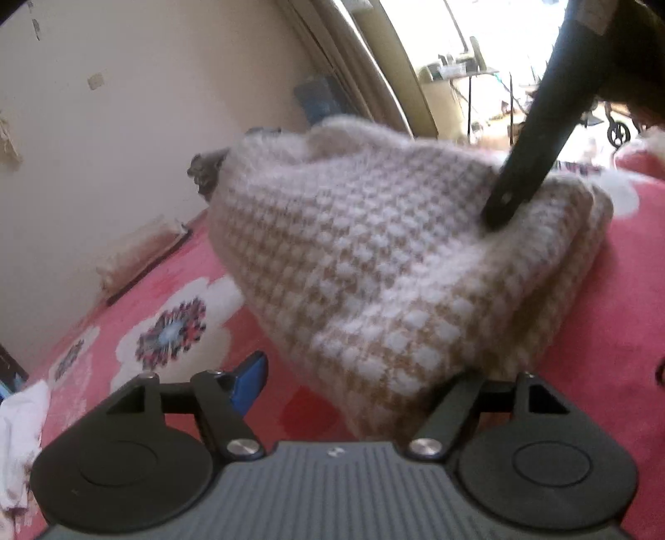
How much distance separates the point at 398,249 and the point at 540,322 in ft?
0.270

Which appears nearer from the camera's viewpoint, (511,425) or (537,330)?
(511,425)

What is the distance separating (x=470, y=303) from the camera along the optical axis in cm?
11.2

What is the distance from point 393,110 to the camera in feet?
4.817

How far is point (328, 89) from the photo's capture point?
4.698 ft

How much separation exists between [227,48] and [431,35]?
1.332 meters

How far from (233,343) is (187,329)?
0.099 meters

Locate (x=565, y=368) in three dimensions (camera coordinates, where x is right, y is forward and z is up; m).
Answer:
(0.119, 0.123, -0.043)

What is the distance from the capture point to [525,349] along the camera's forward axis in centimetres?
12.5

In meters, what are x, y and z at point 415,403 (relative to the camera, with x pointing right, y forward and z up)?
(0.029, 0.104, -0.043)

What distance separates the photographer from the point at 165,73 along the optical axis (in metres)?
1.194

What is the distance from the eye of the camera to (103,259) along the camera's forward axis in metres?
0.617

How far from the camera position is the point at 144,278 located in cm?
63.0

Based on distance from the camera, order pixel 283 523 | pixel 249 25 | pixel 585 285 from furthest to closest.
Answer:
pixel 249 25 > pixel 585 285 > pixel 283 523

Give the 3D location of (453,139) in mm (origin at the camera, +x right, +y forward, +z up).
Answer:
(786, 1790, 963)

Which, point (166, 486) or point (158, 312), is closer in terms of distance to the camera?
point (166, 486)

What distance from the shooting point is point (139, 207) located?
4.584 ft

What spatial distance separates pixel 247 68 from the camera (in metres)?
1.400

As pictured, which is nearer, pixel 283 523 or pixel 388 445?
pixel 283 523

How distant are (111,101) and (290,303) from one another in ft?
5.893

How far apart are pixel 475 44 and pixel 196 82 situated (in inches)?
63.11

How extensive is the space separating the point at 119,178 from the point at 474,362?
1785 mm

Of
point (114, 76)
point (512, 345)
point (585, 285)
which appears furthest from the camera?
point (114, 76)
